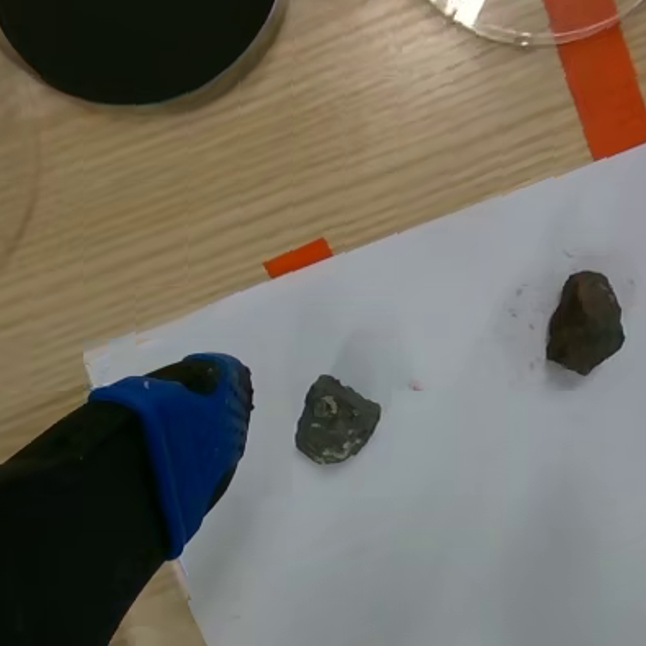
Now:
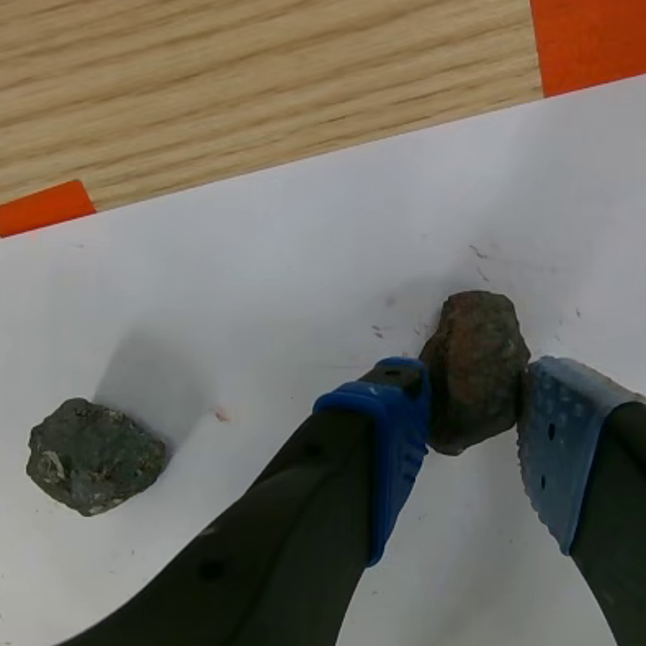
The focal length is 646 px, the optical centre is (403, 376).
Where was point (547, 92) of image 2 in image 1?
[595, 158]
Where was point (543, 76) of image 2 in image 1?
[591, 150]
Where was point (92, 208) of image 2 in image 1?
[331, 253]
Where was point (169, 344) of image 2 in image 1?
[378, 338]
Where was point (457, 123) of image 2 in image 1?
[547, 180]
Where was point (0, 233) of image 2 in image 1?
[271, 276]
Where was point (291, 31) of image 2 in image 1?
[451, 141]
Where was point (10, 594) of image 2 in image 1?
[247, 565]
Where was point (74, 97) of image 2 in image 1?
[325, 189]
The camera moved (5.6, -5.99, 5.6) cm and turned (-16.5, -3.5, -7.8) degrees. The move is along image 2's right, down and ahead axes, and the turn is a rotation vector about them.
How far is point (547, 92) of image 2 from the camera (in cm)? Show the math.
Match in image 1: (595, 158)
Lens distortion: small
With the camera's turn undone = (595, 158) rotated by (16.5, 3.5, 7.8) degrees = (720, -48)
Shift in x = 720 − 547 = 173 px
Pixels from centre = 720 − 403 = 317 px
Depth = (focal length × move right − pixels from centre × move ahead) ÷ shift = (646 × 5.6 − 317 × 5.6) ÷ 173 = (3617.6 − 1775.2) ÷ 173 = 1842.4 ÷ 173 = 10.6 cm
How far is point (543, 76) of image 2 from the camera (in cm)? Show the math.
Match in image 1: (591, 150)
Lens distortion: small
With the camera's turn undone = (591, 150) rotated by (16.5, 3.5, 7.8) degrees = (717, -60)
Shift in x = 717 − 543 = 174 px
Pixels from centre = 717 − 403 = 314 px
Depth = (focal length × move right − pixels from centre × move ahead) ÷ shift = (646 × 5.6 − 314 × 5.6) ÷ 174 = (3617.6 − 1758.4) ÷ 174 = 1859.2 ÷ 174 = 10.7 cm
